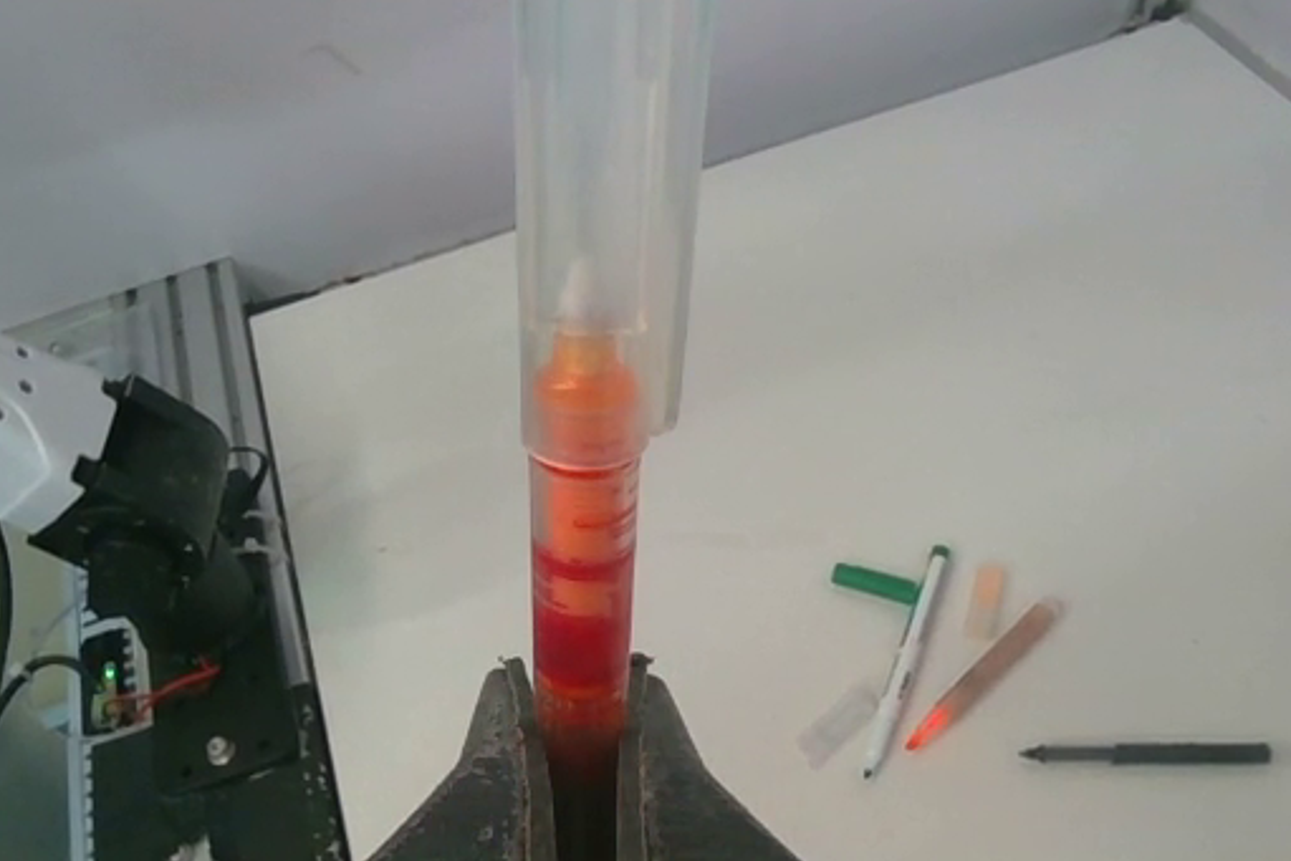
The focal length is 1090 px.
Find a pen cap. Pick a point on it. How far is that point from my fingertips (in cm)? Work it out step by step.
Where the fingertips would meet: at (591, 693), depth ≈ 14.9 cm
Pen cap: at (612, 23), depth ≈ 7.4 cm
Ahead = object depth - fingertip depth = 7.4 - 14.9 = -7.5 cm
Right of the fingertips ≈ 0.2 cm
Down from the fingertips ≈ -5.4 cm
Distance = sqrt(ahead^2 + right^2 + down^2) = sqrt((-7.5)^2 + 0.2^2 + (-5.4)^2) = 9.2 cm
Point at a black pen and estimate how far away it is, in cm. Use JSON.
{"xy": [1125, 756], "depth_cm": 48.3}
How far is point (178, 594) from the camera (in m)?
0.523
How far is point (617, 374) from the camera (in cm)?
9.0
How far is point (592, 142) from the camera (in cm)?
7.8
